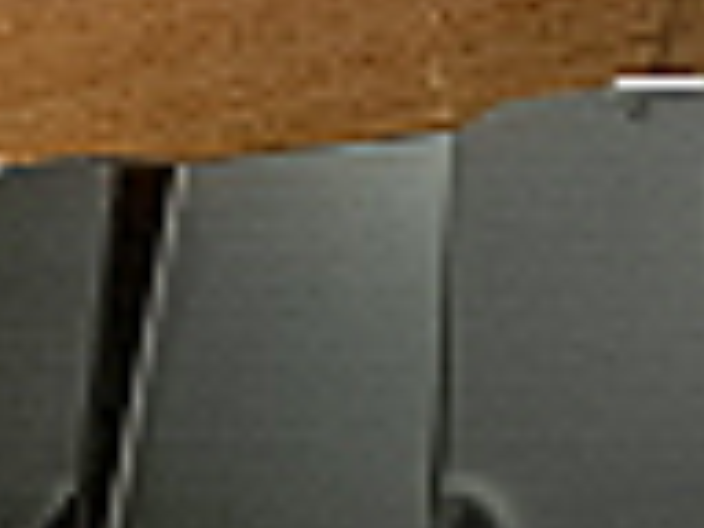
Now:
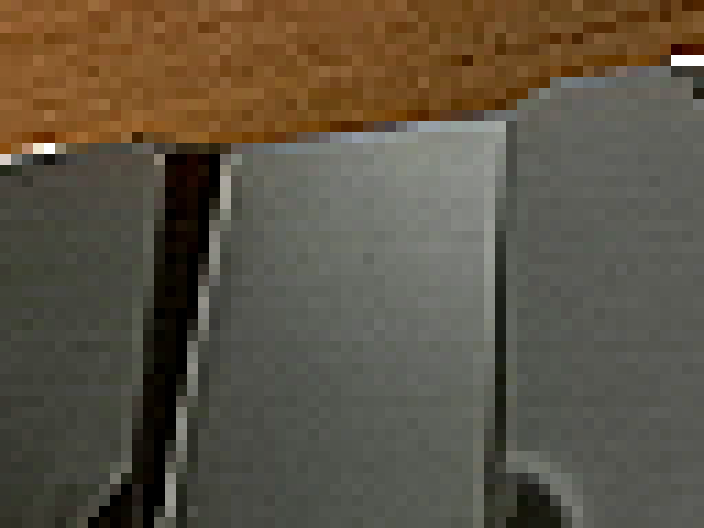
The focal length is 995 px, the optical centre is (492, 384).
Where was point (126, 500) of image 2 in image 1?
[71, 521]
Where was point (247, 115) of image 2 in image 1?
[199, 131]
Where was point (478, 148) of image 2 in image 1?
[424, 168]
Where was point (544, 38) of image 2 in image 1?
[500, 55]
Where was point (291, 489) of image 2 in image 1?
[236, 509]
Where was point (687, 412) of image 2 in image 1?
[624, 435]
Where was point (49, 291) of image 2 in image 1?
out of view
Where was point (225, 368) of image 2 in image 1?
[172, 387]
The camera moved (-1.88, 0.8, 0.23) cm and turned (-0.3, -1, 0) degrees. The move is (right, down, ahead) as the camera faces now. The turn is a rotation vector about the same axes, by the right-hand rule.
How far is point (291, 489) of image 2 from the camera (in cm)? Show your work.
In image 1: (236, 509)
Lens distortion: small
Without the rotation = (236, 509) rotated by (0.3, 1, 0) degrees = (255, 503)
Shift in x = 255 − 291 = -36 px
Pixels from centre = 255 − 492 = -237 px
Depth = (focal length × move right − pixels from centre × move ahead) ÷ shift = (995 × (-1.88) − (-237) × 0.23) ÷ (-36) = (-1870.6 − (-54.51)) ÷ (-36) = -1816.09 ÷ (-36) = 50.4 cm
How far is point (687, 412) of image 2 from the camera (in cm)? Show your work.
In image 1: (624, 435)
Lens distortion: small
Without the rotation = (624, 435) rotated by (0.3, 1, 0) degrees = (642, 430)
Shift in x = 642 − 687 = -45 px
Pixels from centre = 642 − 492 = 150 px
Depth = (focal length × move right − pixels from centre × move ahead) ÷ shift = (995 × (-1.88) − 150 × 0.23) ÷ (-45) = (-1870.6 − 34.5) ÷ (-45) = -1905.1 ÷ (-45) = 42.3 cm
